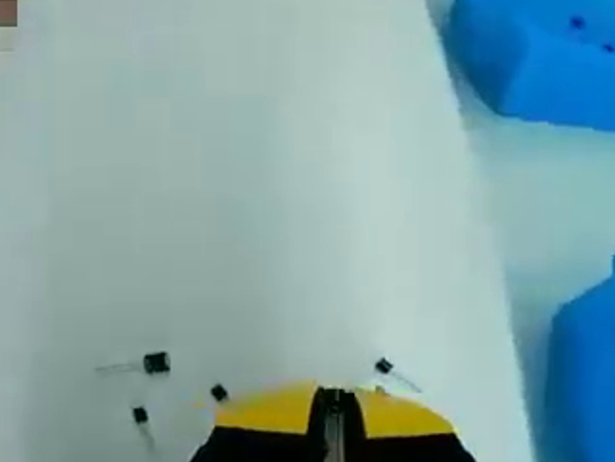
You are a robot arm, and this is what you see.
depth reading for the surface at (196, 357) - 13.0 centimeters
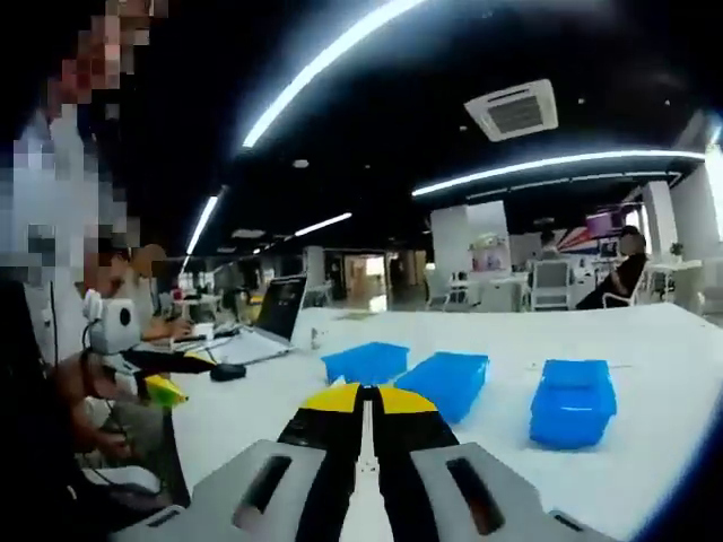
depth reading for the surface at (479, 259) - 379.9 centimeters
